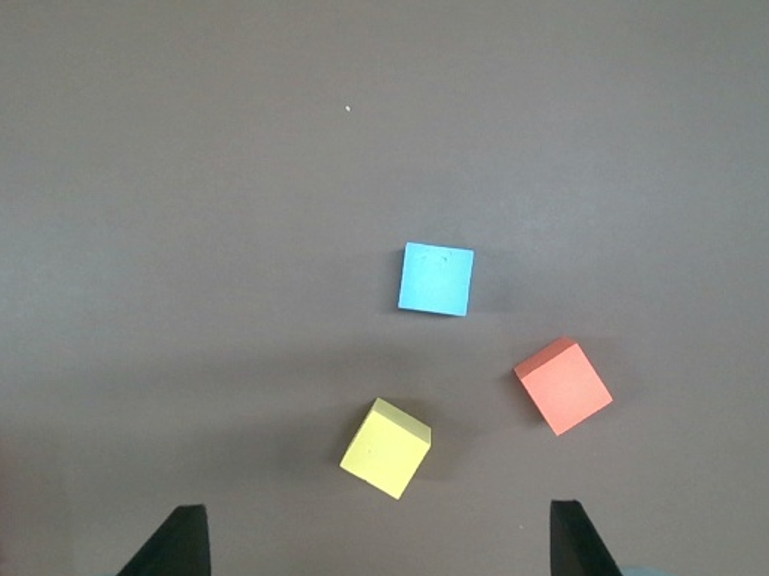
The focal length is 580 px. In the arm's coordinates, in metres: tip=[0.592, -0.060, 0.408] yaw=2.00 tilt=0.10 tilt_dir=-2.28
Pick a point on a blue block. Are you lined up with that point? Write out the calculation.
Blue block: at (436, 276)
Spot straight below the gripper: (421, 350)
Offset right in the image ≈ 0.016 m
Offset up in the image ≈ 0.073 m
Image right, in the arm's axes = (cos(yaw), sin(yaw)) = (cos(2.00), sin(2.00)) = (-0.416, 0.909)
Image up, in the arm's axes = (-sin(yaw), cos(yaw)) = (-0.909, -0.416)
Move = offset right · image right + offset up · image up = 0.016 · (-0.416, 0.909) + 0.073 · (-0.909, -0.416) = (-0.073, -0.016) m
New position = tip + move = (0.592, -0.060) + (-0.073, -0.016) = (0.519, -0.076) m
Distance to move = √((-0.073)² + (-0.016)²) = 0.075 m
Lined up (within 0.02 m)? 0.075 ≥ 0.02, so no
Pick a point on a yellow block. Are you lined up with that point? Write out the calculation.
Yellow block: at (386, 452)
Spot straight below the gripper: (421, 350)
Offset right in the image ≈ -0.031 m
Offset up in the image ≈ -0.085 m
Image right, in the arm's axes = (cos(yaw), sin(yaw)) = (cos(2.00), sin(2.00)) = (-0.416, 0.909)
Image up, in the arm's axes = (-sin(yaw), cos(yaw)) = (-0.909, -0.416)
Move = offset right · image right + offset up · image up = -0.031 · (-0.416, 0.909) + (-0.085) · (-0.909, -0.416) = (0.090, 0.007) m
New position = tip + move = (0.592, -0.060) + (0.090, 0.007) = (0.682, -0.053) m
Distance to move = √(0.090² + 0.007²) = 0.090 m
Lined up (within 0.02 m)? 0.090 ≥ 0.02, so no
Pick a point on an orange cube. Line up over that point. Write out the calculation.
Orange cube: at (558, 377)
Spot straight below the gripper: (421, 350)
Offset right in the image ≈ 0.125 m
Offset up in the image ≈ -0.021 m
Image right, in the arm's axes = (cos(yaw), sin(yaw)) = (cos(2.00), sin(2.00)) = (-0.416, 0.909)
Image up, in the arm's axes = (-sin(yaw), cos(yaw)) = (-0.909, -0.416)
Move = offset right · image right + offset up · image up = 0.125 · (-0.416, 0.909) + (-0.021) · (-0.909, -0.416) = (-0.033, 0.122) m
New position = tip + move = (0.592, -0.060) + (-0.033, 0.122) = (0.559, 0.062) m
Distance to move = √((-0.033)² + 0.122²) = 0.126 m
Lined up before the move (within 0.02 m)? 0.126 ≥ 0.02, so no
